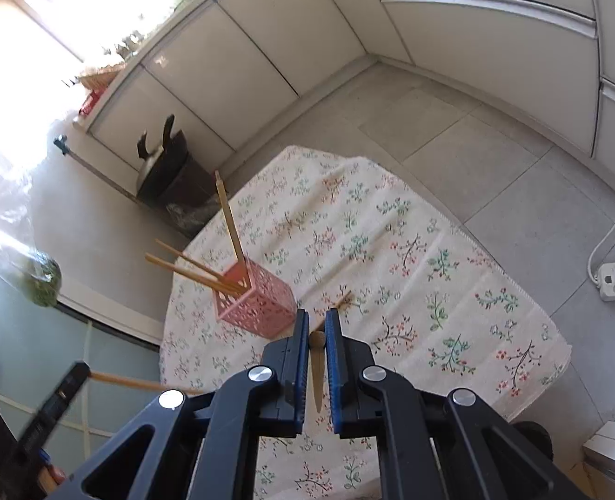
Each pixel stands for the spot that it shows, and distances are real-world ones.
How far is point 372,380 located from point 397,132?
3.084 feet

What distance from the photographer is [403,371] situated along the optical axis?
28.8cm

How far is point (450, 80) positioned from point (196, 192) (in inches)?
41.72

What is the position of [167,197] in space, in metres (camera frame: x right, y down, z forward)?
(-0.566, -0.212, 1.049)

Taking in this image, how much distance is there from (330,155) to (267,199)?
0.534 feet

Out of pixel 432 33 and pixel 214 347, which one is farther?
pixel 432 33

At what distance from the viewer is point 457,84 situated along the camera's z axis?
741 mm

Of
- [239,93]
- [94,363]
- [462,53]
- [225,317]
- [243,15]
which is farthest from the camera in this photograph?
[239,93]

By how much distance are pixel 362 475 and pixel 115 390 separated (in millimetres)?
503

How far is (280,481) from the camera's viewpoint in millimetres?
290

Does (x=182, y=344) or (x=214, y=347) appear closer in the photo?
(x=214, y=347)

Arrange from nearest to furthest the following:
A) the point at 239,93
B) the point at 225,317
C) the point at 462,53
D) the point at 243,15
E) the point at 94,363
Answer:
the point at 225,317 < the point at 94,363 < the point at 462,53 < the point at 243,15 < the point at 239,93

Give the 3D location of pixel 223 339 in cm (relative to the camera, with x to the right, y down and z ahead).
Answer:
(-15.1, 15.9, 47.9)

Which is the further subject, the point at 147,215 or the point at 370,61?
the point at 370,61

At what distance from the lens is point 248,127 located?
1.237m

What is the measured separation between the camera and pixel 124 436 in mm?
48

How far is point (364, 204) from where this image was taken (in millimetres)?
438

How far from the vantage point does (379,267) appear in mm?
371

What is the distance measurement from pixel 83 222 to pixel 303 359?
0.981m

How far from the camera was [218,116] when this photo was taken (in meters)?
1.148

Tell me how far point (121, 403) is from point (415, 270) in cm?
60.2

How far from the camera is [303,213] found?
504mm

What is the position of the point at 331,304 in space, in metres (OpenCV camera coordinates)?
(0.033, 0.075, 0.389)
